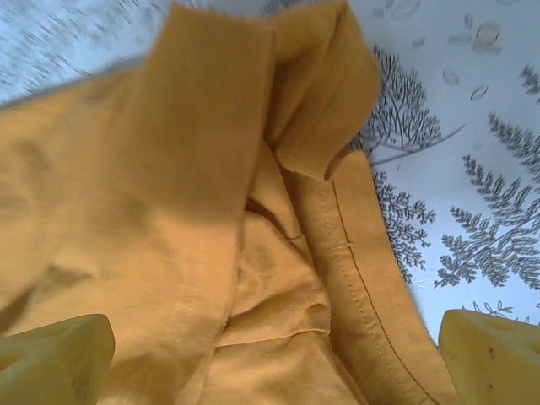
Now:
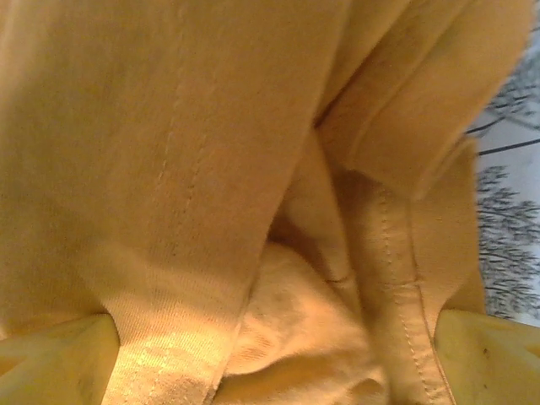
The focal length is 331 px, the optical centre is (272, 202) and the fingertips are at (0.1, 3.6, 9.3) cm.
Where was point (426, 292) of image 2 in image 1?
[355, 251]
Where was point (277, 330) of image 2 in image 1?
[259, 271]
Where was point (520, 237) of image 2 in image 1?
[401, 215]
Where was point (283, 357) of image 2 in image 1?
[265, 297]
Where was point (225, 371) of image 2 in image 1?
[231, 313]
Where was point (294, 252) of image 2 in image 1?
[264, 217]
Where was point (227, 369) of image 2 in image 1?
[232, 311]
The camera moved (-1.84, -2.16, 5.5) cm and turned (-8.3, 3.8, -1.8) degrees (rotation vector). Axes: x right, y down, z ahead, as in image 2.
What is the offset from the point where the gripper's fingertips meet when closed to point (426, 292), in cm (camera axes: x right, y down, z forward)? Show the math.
In image 1: (355, 251)
Lens distortion: small
With the camera's turn undone = (355, 251) rotated by (8.3, -3.8, 1.8) degrees = (330, 205)
Parallax in x = 330 - 426 = -96 px
Pixels from centre = 330 - 272 = 58 px
Depth = (focal length × move right - pixels from centre × move ahead) / parallax = (331 × (-1.84) - 58 × 5.5) / (-96) = (-609.04 - 319) / (-96) = -928.04 / (-96) = 9.7 cm
Right of the camera = (x - centre x) × depth / focal length = (426 - 272) × 9.7 / 331 = 4.5 cm
Down from the camera = (y - centre y) × depth / focal length = (292 - 202) × 9.7 / 331 = 2.6 cm
From the fingertips = (right, down, depth) - fingertips = (4.5, 2.6, 9.7) - (0.1, 3.6, 9.3) = (4.4, -1.0, 0.4) cm
Between the fingers? maybe
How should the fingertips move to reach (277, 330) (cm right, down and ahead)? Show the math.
In image 1: (259, 271)
Lens distortion: small
With the camera's turn undone = (259, 271) rotated by (8.3, -3.8, 1.8) degrees = (236, 222)
Parallax in y = 222 - 330 = -108 px
Pixels from centre = 222 - 202 = 20 px
Depth = (focal length × move down - pixels from centre × move ahead) / parallax = (331 × (-2.16) - 20 × 5.5) / (-108) = (-714.96 - 110) / (-108) = -824.96 / (-108) = 7.6 cm
Right of the camera = (x - centre x) × depth / focal length = (277 - 272) × 7.6 / 331 = 0.1 cm
Down from the camera = (y - centre y) × depth / focal length = (330 - 202) × 7.6 / 331 = 2.9 cm
From the fingertips = (right, down, depth) - fingertips = (0.1, 2.9, 7.6) - (0.1, 3.6, 9.3) = (0.0, -0.7, -1.7) cm
Between the fingers? maybe
